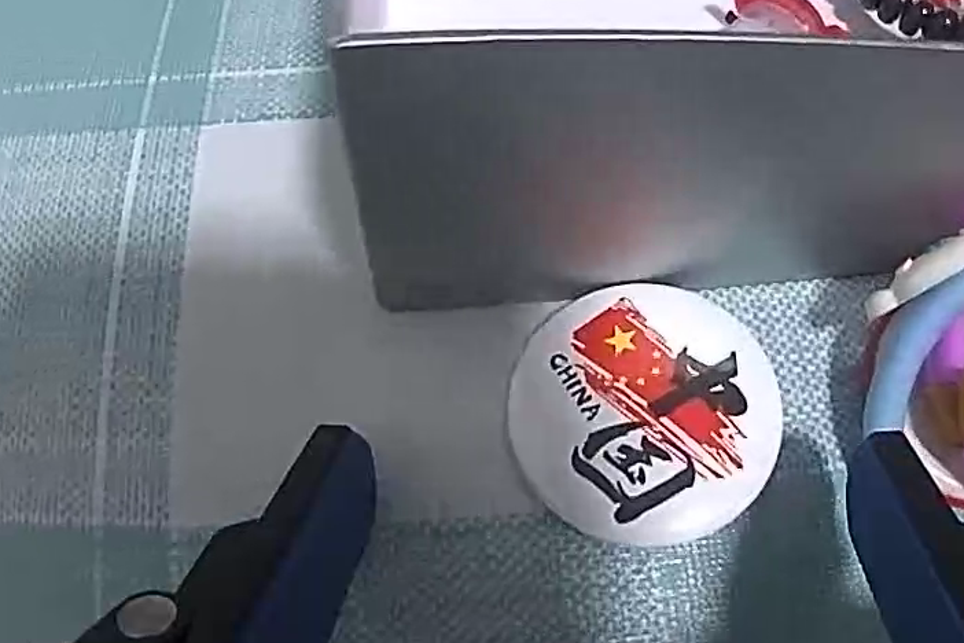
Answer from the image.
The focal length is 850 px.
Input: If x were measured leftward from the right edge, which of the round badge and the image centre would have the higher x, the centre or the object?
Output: the centre
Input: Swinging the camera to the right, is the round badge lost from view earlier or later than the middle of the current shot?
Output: later
